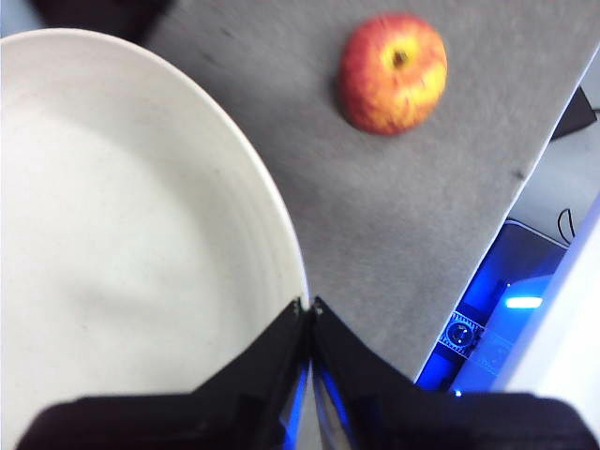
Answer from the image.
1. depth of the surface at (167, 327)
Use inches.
6.8 inches
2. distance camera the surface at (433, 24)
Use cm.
32.1 centimeters
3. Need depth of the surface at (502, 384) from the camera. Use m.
0.275 meters
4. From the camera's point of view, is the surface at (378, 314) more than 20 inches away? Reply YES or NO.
NO
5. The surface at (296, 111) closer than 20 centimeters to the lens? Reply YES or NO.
NO
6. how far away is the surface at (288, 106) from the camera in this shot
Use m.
0.329 meters
